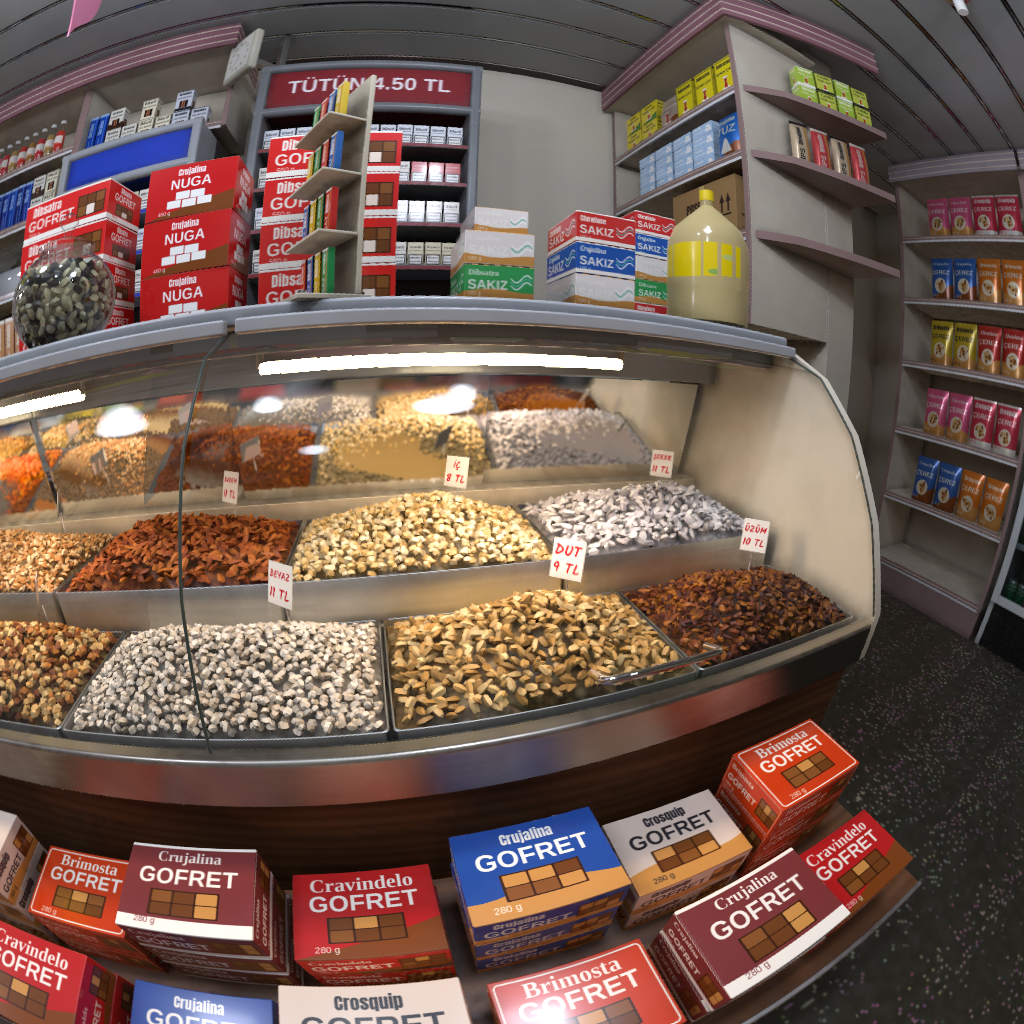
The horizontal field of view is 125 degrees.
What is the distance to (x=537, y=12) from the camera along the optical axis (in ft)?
3.49

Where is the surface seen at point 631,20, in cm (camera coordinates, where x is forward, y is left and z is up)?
(105.7, -46.6, 191.6)

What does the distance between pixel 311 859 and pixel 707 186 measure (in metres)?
2.11

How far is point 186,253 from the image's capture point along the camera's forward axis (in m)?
0.65

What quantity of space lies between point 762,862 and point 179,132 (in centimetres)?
250.9

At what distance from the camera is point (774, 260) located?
3.929 ft

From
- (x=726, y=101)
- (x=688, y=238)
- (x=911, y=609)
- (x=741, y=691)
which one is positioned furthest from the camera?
(x=911, y=609)

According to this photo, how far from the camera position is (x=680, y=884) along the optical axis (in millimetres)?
415

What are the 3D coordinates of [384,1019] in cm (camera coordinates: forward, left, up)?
(21.8, 10.9, -43.3)

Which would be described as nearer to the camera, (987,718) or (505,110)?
(987,718)

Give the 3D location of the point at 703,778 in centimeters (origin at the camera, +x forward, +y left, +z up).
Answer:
(66.1, -32.5, -45.2)

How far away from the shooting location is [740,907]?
31.9cm

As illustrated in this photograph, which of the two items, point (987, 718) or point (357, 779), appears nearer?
point (357, 779)

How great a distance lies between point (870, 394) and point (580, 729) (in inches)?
146.03

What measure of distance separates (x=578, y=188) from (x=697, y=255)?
4.991 ft

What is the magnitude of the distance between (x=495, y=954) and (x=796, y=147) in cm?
211.9

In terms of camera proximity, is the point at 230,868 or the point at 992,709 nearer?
the point at 230,868

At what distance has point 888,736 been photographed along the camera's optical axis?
1.18 meters

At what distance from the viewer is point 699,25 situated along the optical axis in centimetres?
93.0

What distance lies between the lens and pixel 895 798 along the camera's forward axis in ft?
3.03

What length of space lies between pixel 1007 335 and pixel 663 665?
106.86 inches

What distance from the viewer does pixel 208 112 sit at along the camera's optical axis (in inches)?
42.14

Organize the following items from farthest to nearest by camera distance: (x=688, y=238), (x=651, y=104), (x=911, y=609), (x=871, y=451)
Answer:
(x=871, y=451), (x=911, y=609), (x=651, y=104), (x=688, y=238)
